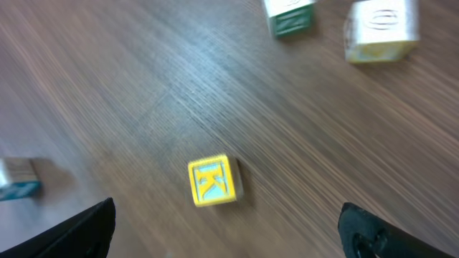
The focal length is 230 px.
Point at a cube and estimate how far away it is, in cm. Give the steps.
Location: (212, 171)
Edges: (191, 185), (239, 175)
Size in pixels = sqrt((239 - 191)**2 + (185 - 175)**2) = 49 px
Actual size ~ 3.7 cm
Distance from the camera = focal length * actual size / size in pixels = 230 * 3.7 / 49 = 17.4 cm
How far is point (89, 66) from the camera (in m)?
0.244
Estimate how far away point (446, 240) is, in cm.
15.0
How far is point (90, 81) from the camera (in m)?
0.240
